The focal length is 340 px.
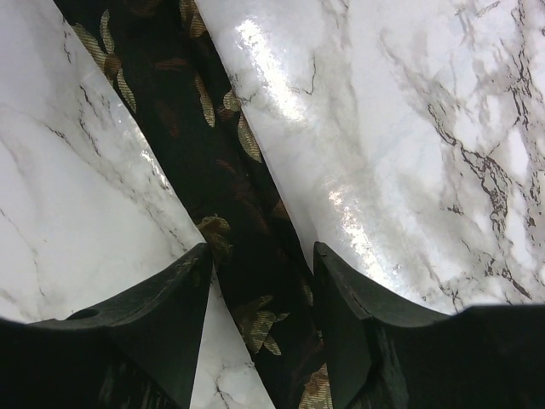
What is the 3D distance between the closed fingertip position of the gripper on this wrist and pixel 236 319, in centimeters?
3.4

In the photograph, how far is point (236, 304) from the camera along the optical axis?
14.9cm

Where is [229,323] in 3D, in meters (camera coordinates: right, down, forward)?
(-0.022, 0.056, 0.160)

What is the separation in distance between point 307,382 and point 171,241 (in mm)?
89

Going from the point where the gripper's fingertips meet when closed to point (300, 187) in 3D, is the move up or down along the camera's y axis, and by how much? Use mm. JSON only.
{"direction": "up", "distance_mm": 28}

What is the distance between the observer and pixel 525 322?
0.032 metres

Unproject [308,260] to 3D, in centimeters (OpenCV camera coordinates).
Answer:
(1.6, 2.5, 15.4)

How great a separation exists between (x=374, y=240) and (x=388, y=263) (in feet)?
0.044

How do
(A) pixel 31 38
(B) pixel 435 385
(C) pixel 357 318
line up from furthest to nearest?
(A) pixel 31 38, (C) pixel 357 318, (B) pixel 435 385

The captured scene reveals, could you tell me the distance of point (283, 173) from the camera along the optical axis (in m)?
0.148

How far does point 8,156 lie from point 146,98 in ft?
0.235

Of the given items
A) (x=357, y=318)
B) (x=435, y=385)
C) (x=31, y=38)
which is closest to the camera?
(x=435, y=385)

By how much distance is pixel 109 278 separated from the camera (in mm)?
156

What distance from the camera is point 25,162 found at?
0.481ft

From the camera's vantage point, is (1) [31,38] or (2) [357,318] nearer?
(2) [357,318]

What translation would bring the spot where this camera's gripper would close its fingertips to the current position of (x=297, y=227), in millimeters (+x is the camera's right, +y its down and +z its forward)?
(16, -10, 3)

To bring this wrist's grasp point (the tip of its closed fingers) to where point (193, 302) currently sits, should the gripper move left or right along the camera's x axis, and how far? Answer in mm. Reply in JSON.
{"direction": "left", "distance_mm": 22}

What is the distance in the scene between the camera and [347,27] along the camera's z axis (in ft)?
0.450

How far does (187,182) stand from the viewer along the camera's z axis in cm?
14.2

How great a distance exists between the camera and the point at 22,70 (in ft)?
0.459

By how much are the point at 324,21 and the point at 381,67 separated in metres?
0.031

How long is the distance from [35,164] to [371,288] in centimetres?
15.0

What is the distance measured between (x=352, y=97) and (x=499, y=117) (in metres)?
0.065

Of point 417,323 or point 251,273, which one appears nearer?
point 417,323

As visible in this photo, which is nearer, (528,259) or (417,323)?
(417,323)

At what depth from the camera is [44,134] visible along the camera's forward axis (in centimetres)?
14.5

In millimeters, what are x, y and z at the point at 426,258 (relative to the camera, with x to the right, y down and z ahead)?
(70, 24, 155)
